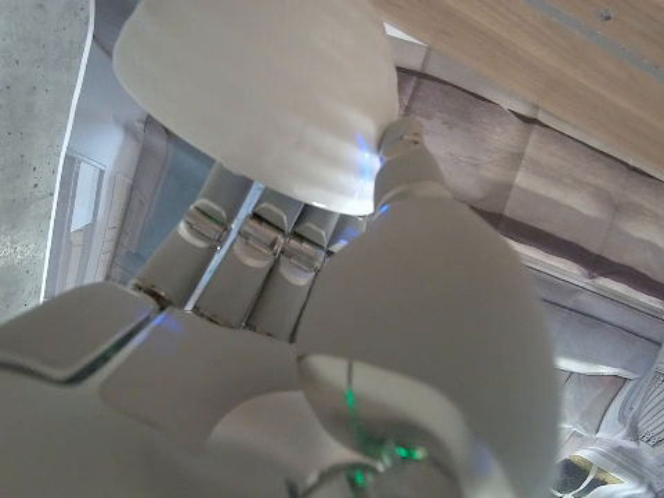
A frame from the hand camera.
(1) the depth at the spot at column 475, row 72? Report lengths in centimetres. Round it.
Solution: 56 centimetres
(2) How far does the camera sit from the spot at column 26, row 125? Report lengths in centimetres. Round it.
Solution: 50 centimetres
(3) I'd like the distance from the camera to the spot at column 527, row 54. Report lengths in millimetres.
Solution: 423 millimetres
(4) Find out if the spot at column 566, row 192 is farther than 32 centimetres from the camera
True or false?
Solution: True
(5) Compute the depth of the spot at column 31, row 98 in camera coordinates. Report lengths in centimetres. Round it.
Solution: 49 centimetres
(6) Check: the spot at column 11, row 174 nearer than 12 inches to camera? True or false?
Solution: False
